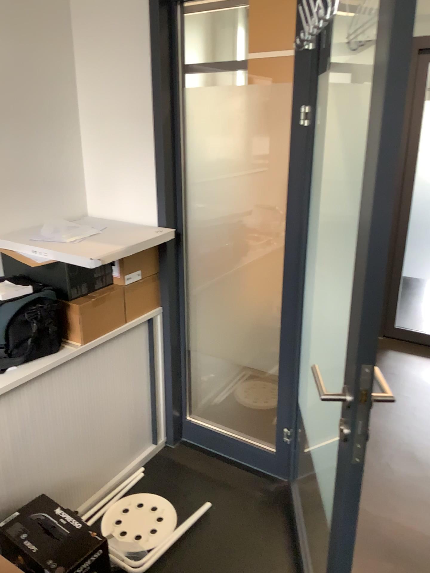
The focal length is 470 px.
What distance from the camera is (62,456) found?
1888mm

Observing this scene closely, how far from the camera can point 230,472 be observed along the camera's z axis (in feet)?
7.45

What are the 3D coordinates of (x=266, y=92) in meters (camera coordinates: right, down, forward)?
(0.20, -0.73, 1.83)

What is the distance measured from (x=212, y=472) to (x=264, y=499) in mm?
290

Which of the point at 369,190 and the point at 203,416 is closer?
the point at 369,190

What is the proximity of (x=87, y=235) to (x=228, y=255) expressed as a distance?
625 millimetres

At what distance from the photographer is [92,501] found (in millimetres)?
2033

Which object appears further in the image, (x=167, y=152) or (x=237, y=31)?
(x=237, y=31)

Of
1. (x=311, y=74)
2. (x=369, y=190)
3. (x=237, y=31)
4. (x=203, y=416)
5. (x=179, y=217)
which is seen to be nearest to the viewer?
(x=369, y=190)

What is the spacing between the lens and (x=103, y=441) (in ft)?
6.88

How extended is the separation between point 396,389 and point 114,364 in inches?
73.5

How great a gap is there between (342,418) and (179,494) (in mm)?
1315

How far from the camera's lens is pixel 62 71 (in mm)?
2088

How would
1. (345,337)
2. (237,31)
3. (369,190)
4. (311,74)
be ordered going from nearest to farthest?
(369,190) → (345,337) → (311,74) → (237,31)

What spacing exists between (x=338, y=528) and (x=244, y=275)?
3.83 feet

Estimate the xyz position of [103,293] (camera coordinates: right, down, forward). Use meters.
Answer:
(-0.45, 0.05, 1.92)

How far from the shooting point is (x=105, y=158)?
7.27 ft

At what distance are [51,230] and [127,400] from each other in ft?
2.79

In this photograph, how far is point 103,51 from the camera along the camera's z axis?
6.75ft

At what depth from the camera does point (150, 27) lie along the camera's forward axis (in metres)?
1.88

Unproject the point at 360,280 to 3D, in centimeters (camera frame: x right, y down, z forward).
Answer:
(30, 0, 96)

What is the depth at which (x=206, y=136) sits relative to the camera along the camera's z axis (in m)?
2.04

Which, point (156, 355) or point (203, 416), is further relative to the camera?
point (203, 416)
